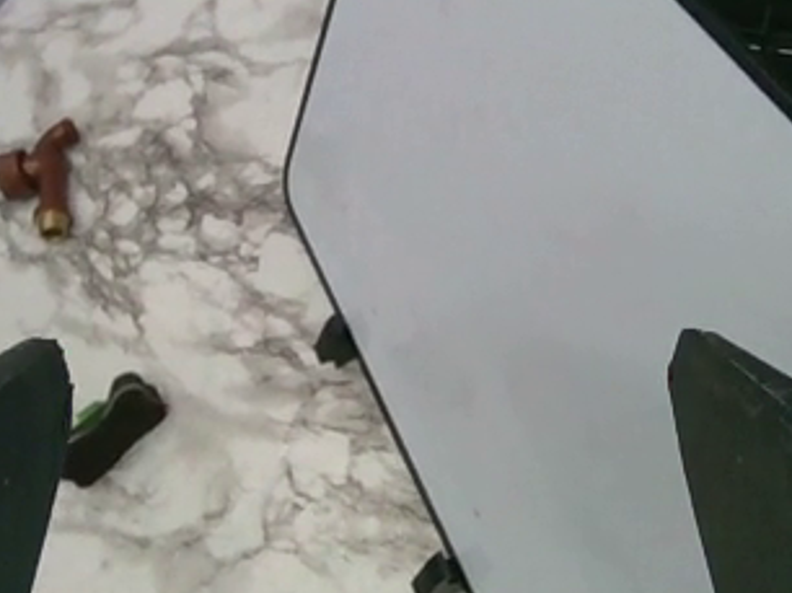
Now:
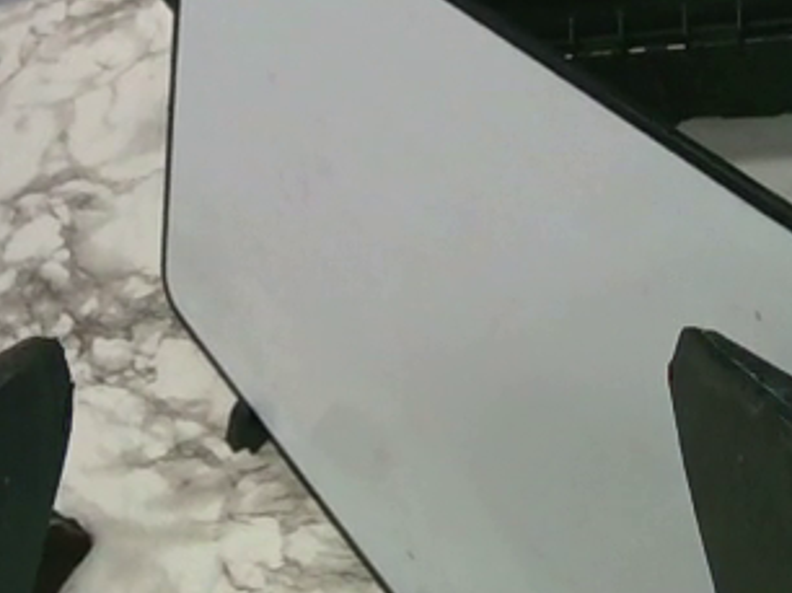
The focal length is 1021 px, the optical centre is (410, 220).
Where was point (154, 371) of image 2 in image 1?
[256, 261]
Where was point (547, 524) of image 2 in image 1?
[628, 531]
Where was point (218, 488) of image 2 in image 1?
[297, 392]
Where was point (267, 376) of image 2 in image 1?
[367, 297]
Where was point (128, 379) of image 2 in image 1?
[229, 263]
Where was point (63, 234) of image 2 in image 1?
[193, 103]
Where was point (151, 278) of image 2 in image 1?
[271, 167]
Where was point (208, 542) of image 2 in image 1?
[277, 442]
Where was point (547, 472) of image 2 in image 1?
[641, 482]
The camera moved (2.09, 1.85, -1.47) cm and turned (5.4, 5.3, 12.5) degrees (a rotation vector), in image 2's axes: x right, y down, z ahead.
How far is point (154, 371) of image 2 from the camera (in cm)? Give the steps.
Same point in image 1: (256, 261)
Lens distortion: small
Corrected for the turn = (256, 261) rotated by (-5.4, -5.3, -12.5) degrees = (180, 403)
Shift in y = 403 - 371 = 32 px
Pixels from centre = 403 - 220 = 183 px
Depth = (focal length * move down - pixels from centre * move ahead) / shift = (1021 * 1.85 - 183 * (-1.47)) / 32 = (1888.85 - (-269.01)) / 32 = 2157.86 / 32 = 67.4 cm
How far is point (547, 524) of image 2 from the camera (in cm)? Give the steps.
Same point in image 1: (628, 531)
Lens distortion: small
Corrected for the turn = (628, 531) rotated by (-5.4, -5.3, -12.5) degrees = (610, 586)
Shift in x = 610 - 547 = 63 px
Pixels from centre = 610 - 410 = 200 px
Depth = (focal length * move right - pixels from centre * move ahead) / shift = (1021 * 2.09 - 200 * (-1.47)) / 63 = (2133.89 - (-294)) / 63 = 2427.89 / 63 = 38.5 cm
